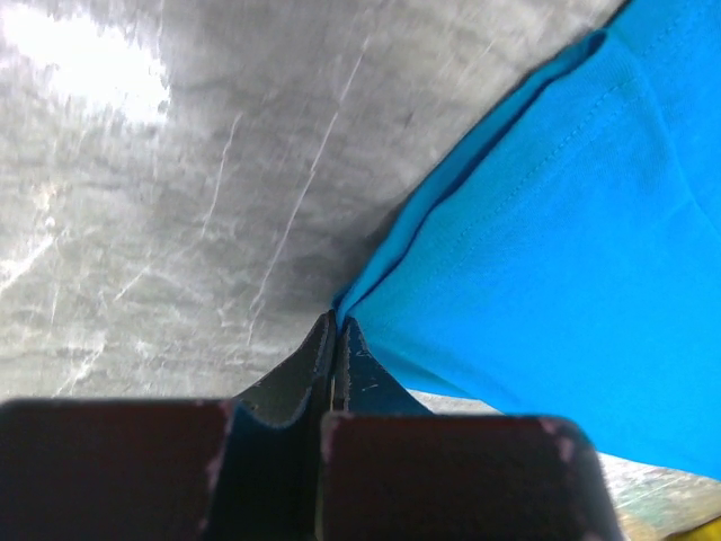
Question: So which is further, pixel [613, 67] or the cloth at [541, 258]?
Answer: cloth at [541, 258]

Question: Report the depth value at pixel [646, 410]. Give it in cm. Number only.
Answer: 28.2

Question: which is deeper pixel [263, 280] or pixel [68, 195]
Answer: pixel [263, 280]

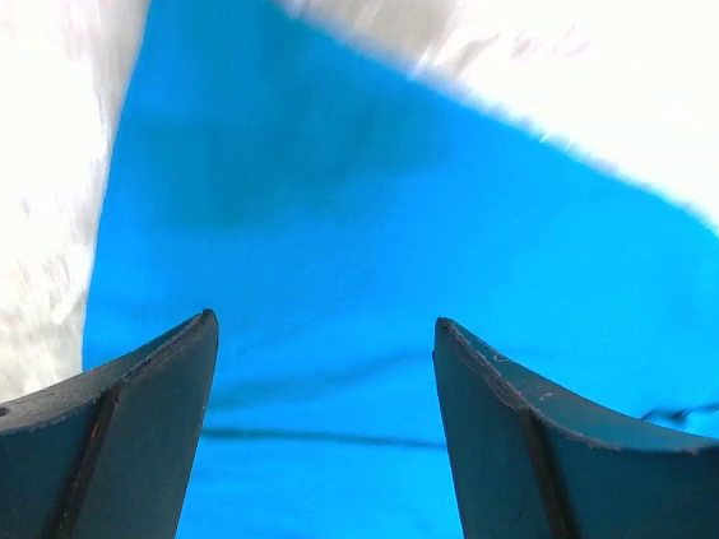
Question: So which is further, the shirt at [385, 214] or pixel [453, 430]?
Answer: shirt at [385, 214]

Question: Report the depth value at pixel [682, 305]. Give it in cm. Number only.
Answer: 33.0

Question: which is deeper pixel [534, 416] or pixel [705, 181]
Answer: pixel [705, 181]

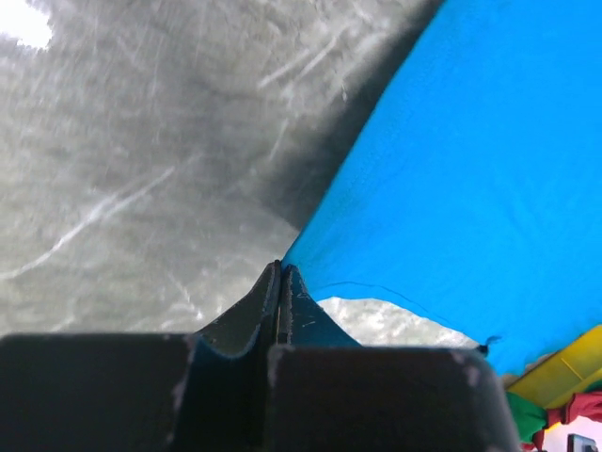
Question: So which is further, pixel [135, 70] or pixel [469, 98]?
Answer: pixel [469, 98]

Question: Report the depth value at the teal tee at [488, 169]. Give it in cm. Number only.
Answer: 23.3

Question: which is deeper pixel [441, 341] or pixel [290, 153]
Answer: pixel [441, 341]

